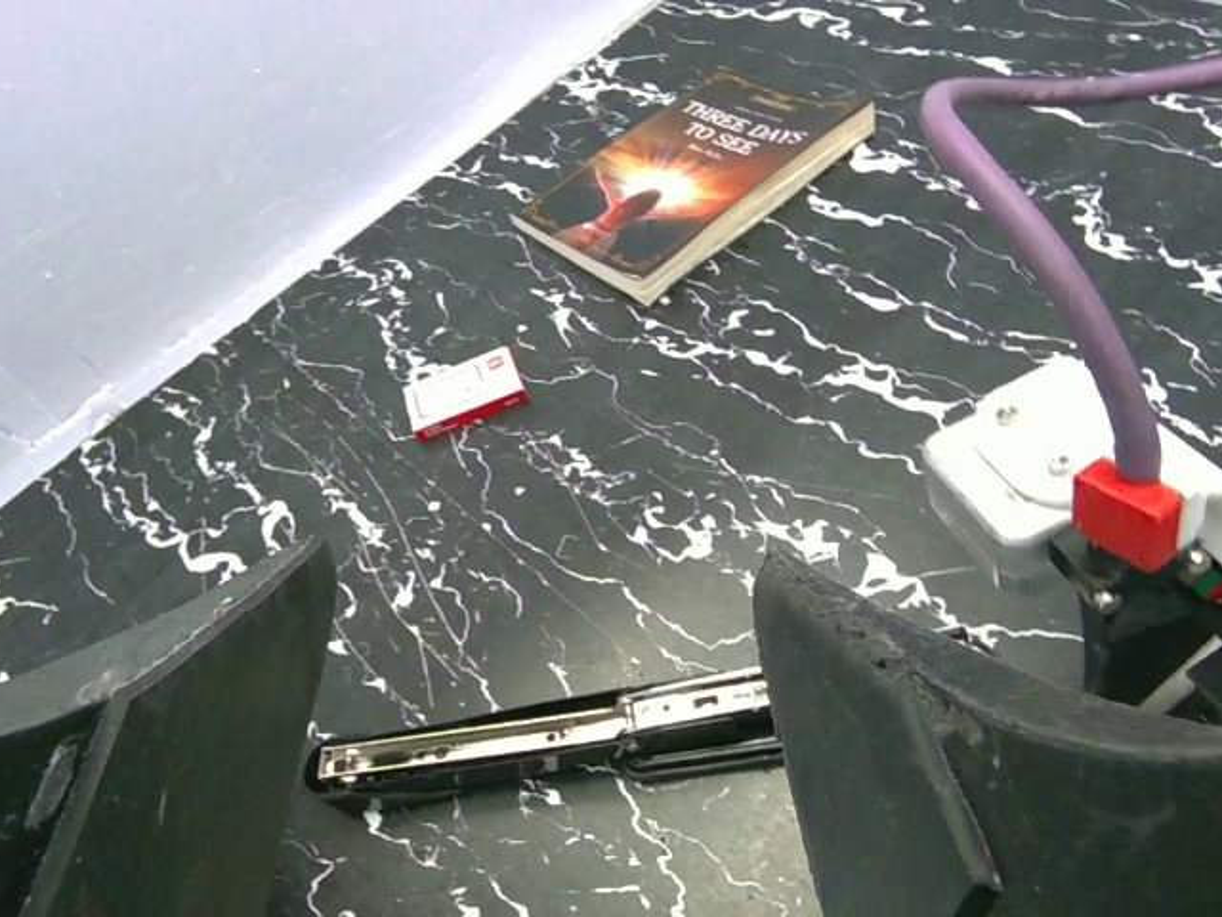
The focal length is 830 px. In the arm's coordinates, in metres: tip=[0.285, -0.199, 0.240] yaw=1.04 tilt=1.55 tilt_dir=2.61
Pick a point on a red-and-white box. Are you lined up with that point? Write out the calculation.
Red-and-white box: at (472, 390)
Spot straight below the gripper: (678, 863)
Gap right in the picture ~ -0.094 m
Gap up in the picture ~ 0.260 m
Picture right, in the arm's axes = (cos(yaw), sin(yaw)) = (cos(1.04), sin(1.04)) = (0.506, 0.862)
Picture up, in the arm's axes = (-sin(yaw), cos(yaw)) = (-0.862, 0.506)
Move = gap right * picture right + gap up * picture up = -0.094 * (0.506, 0.862) + 0.260 * (-0.862, 0.506) = (-0.272, 0.051) m
New position = tip + move = (0.285, -0.199) + (-0.272, 0.051) = (0.013, -0.148) m
Length of the move = sqrt((-0.272)**2 + 0.051**2) = 0.277 m
Lined up (within 0.02 m)? 0.277 >= 0.02, so no
